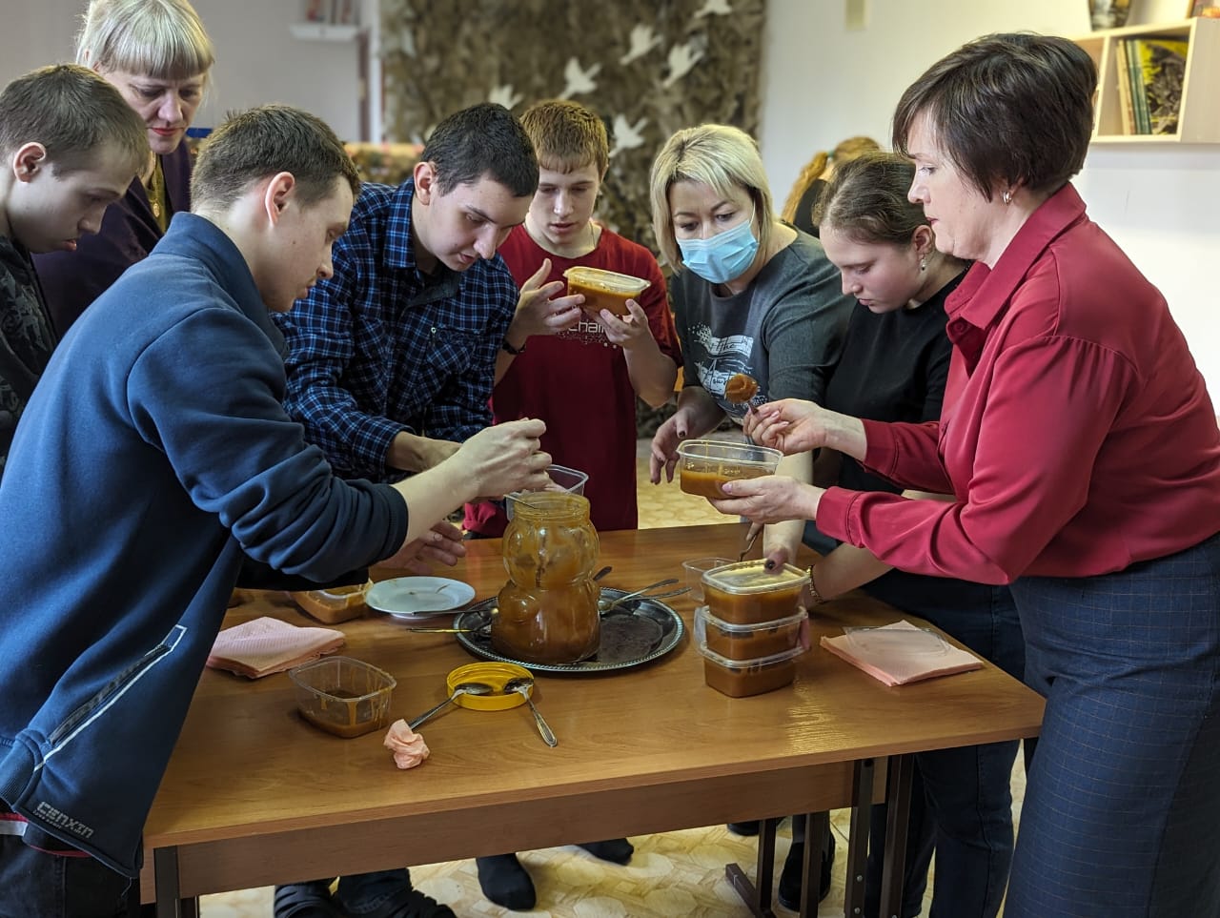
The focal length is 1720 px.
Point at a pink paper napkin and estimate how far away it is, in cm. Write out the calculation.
Pixel: (901, 653)
Opposite edges: (822, 642), (983, 664)
Apparent size = √((983 - 822)² + (664 - 642)²) = 162 px
Physical size ≈ 25.4 cm
Depth = focal length · physical size / apparent size = 1720 · 25.4 / 162 = 269.7 cm
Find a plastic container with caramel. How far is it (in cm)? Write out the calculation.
Pixel: (753, 592)
Opposite edges: (702, 595), (803, 588)
Apparent size = √((803 - 702)² + (595 - 588)²) = 101 px
Physical size ≈ 14.9 cm
Depth = focal length · physical size / apparent size = 1720 · 14.9 / 101 = 253.7 cm
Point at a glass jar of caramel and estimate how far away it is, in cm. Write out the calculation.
Pixel: (549, 581)
Opposite edges: (544, 662), (554, 491)
Apparent size = √((554 - 544)² + (662 - 491)²) = 171 px
Physical size ≈ 26.1 cm
Depth = focal length · physical size / apparent size = 1720 · 26.1 / 171 = 262.5 cm
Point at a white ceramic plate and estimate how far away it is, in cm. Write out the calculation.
Pixel: (418, 596)
Opposite edges: (365, 599), (474, 594)
Apparent size = √((474 - 365)² + (599 - 594)²) = 109 px
Physical size ≈ 18.1 cm
Depth = focal length · physical size / apparent size = 1720 · 18.1 / 109 = 285.6 cm
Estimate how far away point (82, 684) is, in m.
2.204
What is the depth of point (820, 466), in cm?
318.4
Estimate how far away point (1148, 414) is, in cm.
233.1
